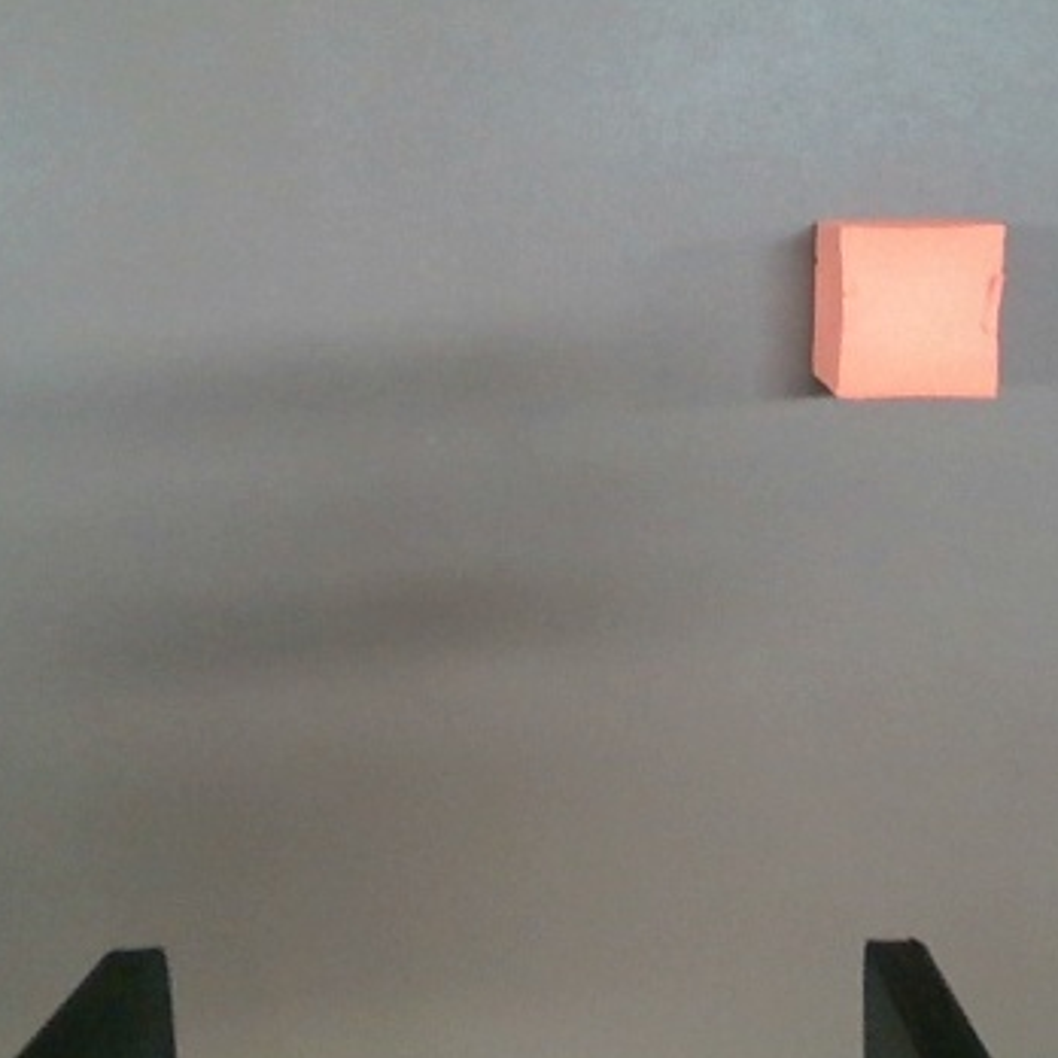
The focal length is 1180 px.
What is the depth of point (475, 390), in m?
0.489
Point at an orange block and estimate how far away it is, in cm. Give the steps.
Position in the image: (904, 287)
Endpoints: (816, 308), (998, 308)
Size in the image = 998 − 816 = 182 px
Actual size ≈ 6.6 cm
Distance = focal length × actual size / size in the image = 1180 × 6.6 / 182 = 42.8 cm
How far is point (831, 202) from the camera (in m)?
0.462
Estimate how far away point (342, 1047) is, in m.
0.583
